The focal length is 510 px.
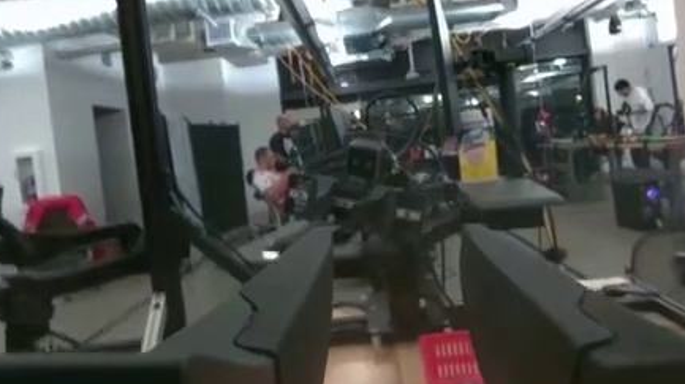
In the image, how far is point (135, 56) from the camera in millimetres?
761

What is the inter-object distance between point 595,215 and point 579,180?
40.0 centimetres

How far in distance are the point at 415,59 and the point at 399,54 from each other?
0.565 ft

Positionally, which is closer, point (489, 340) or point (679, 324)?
point (489, 340)

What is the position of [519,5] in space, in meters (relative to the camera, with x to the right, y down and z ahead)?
(1.740, -1.829, 4.869)

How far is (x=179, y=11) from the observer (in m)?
4.630

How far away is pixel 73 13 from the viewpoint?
4483 millimetres

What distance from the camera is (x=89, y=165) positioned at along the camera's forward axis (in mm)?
5320

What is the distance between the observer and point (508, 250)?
0.300 ft

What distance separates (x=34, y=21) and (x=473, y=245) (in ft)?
17.676

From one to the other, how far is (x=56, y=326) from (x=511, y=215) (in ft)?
2.858

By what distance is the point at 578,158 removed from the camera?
4.859m

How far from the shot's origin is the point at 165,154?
0.793 metres

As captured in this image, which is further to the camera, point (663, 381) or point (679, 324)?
point (679, 324)

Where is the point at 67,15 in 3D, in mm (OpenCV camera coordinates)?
(-2451, -1579, 4482)

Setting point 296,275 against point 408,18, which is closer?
point 296,275

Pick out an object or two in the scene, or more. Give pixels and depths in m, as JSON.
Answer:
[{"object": "red basket", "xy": [451, 378], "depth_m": 0.624}]

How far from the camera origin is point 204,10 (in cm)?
466.2
